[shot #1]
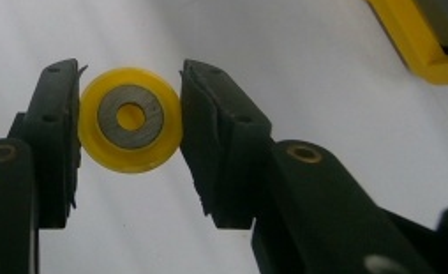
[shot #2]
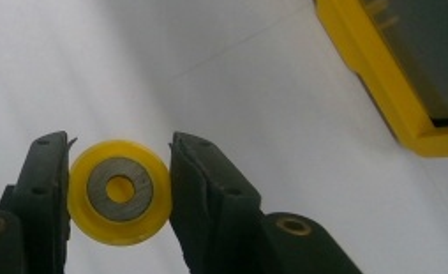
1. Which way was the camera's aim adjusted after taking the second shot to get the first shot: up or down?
down
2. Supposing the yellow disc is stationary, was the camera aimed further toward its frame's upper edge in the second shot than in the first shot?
yes
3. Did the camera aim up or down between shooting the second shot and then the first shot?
down
